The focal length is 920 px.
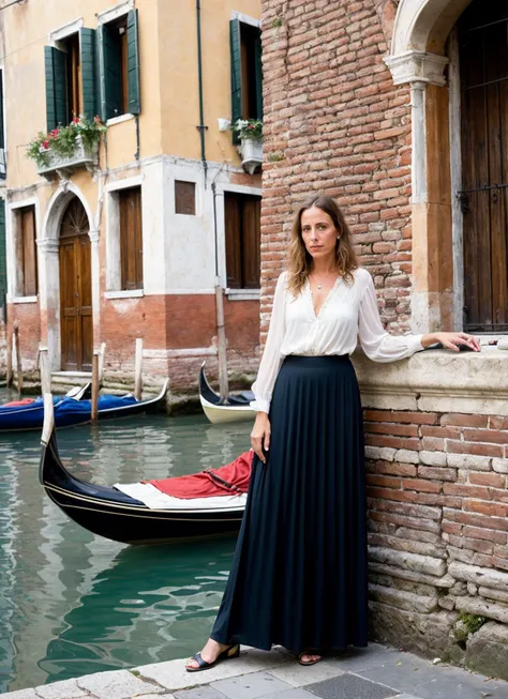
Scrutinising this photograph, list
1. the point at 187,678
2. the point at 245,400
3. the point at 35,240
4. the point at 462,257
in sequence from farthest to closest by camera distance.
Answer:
the point at 35,240, the point at 245,400, the point at 462,257, the point at 187,678

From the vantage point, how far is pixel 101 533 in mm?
5637

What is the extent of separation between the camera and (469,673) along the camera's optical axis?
8.79 feet

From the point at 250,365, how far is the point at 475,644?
11173mm

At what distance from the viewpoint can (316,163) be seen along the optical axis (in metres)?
6.28

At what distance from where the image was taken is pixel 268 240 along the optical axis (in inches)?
262

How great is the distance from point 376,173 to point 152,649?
3.37 metres

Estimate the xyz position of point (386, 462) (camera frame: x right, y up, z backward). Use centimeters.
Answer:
(44, -37, -302)

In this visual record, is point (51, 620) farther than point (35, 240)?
No

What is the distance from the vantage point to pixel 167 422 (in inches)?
472

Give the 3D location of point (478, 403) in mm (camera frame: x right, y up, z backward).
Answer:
(670, -160, -2736)

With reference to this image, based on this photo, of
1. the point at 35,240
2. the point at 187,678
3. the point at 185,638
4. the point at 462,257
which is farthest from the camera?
the point at 35,240

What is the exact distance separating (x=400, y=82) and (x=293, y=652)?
402cm

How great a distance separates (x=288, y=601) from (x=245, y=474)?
9.88 ft

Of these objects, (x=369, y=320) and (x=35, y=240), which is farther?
(x=35, y=240)

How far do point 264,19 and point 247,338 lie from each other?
294 inches

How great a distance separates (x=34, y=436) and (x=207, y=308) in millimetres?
3210

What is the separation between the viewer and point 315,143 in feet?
20.6

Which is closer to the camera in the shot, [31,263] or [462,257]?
[462,257]

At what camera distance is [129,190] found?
13.3 m

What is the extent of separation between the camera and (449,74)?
581cm

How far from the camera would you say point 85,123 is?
13.3m

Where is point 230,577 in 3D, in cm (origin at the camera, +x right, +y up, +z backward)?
(-7, -72, -291)
